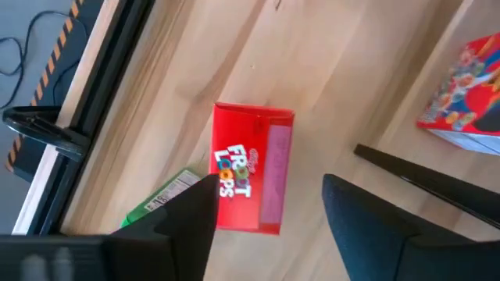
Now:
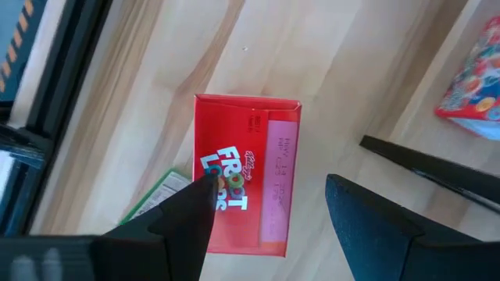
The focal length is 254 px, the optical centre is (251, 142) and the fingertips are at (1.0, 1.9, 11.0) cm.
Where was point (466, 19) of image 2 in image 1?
[442, 46]
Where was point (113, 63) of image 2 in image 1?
[142, 76]
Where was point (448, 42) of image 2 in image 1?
[428, 65]
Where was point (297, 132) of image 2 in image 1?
[290, 134]
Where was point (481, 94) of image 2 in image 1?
[450, 109]
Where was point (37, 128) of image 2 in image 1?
[78, 128]
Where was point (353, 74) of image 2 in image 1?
[347, 89]
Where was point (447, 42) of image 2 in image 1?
[427, 64]
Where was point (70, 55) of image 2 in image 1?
[110, 66]
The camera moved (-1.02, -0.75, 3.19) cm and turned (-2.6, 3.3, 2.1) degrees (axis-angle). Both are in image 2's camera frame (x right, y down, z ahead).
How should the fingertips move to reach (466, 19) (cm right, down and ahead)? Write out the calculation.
Same point in image 1: (442, 46)
Lens distortion: small
With the camera's turn undone = (442, 46) rotated by (2.6, -3.3, -2.1) degrees = (420, 30)
Parallax in x = 420 − 466 = -46 px
Pixels from centre = 420 − 251 = 169 px
Depth = (focal length × move right − pixels from centre × move ahead) ÷ parallax = (254 × (-1.02) − 169 × 3.19) ÷ (-46) = (-259.08 − 539.11) ÷ (-46) = -798.19 ÷ (-46) = 17.4 cm
Right of the camera ≈ 14.9 cm
Down from the camera ≈ -8.5 cm
Offset = (right, down, depth) − fingertips = (14.9, -8.5, 17.4) − (1.0, 1.9, 11.0) = (13.9, -10.4, 6.4) cm
Between the fingers? no
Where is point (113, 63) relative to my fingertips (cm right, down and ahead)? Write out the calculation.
Same point in image 1: (142, 76)
Lens distortion: small
With the camera's turn undone = (142, 76) rotated by (2.6, -3.3, -2.1) degrees = (120, 66)
Parallax in x = 120 − 113 = 7 px, too small to triangulate
Estimated depth ≈ 20.9 cm
Right of the camera ≈ -11.5 cm
Down from the camera ≈ -6.6 cm
Offset = (right, down, depth) − fingertips = (-11.5, -6.6, 20.9) − (1.0, 1.9, 11.0) = (-12.5, -8.5, 9.9) cm
Between the fingers? no
